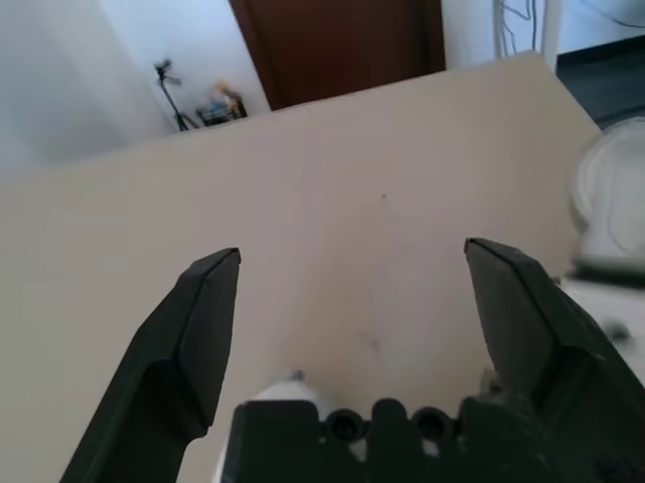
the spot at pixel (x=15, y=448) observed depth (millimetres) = 291
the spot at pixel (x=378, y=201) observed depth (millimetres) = 403
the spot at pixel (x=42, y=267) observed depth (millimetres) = 453
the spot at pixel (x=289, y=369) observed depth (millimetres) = 289
